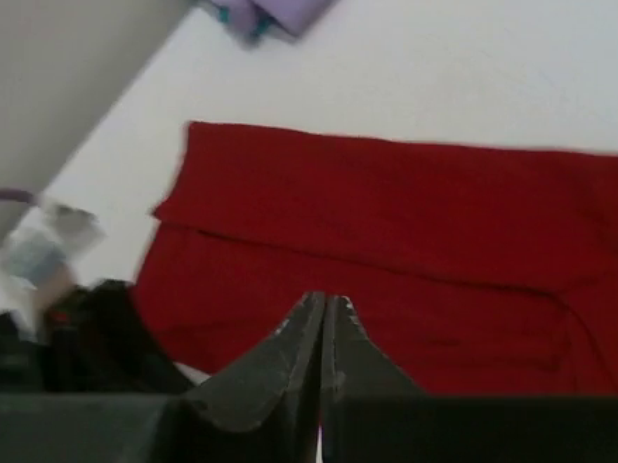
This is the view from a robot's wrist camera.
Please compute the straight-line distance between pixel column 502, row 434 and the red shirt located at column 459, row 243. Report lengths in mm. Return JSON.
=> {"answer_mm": 375}
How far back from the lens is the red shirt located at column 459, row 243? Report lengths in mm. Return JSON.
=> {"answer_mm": 394}
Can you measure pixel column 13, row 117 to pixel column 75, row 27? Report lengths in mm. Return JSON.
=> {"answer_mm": 127}
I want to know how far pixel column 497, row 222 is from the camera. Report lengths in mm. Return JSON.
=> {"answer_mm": 386}
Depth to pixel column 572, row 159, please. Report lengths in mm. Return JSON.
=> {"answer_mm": 373}
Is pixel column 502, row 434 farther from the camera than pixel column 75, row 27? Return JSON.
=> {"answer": false}
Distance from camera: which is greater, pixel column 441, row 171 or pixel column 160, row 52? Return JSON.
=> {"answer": "pixel column 160, row 52"}
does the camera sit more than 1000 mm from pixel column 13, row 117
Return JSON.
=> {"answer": false}
